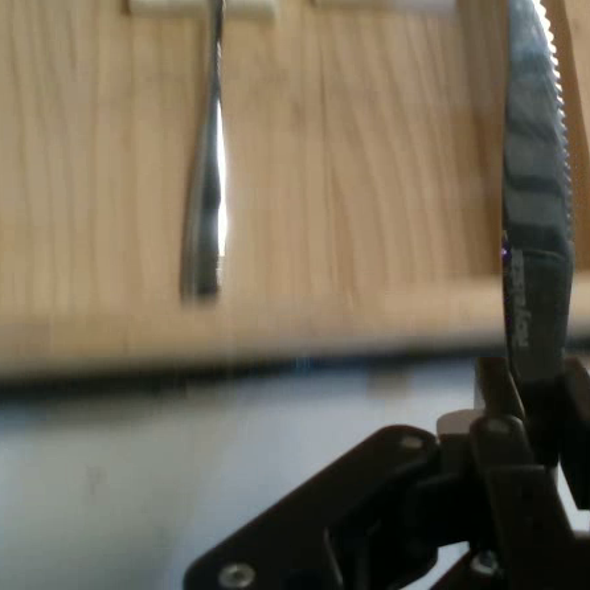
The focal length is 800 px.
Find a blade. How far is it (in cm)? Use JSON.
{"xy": [536, 172], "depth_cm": 16.7}
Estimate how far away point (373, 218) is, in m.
0.42
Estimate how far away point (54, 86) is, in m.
0.41
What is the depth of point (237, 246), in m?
0.40
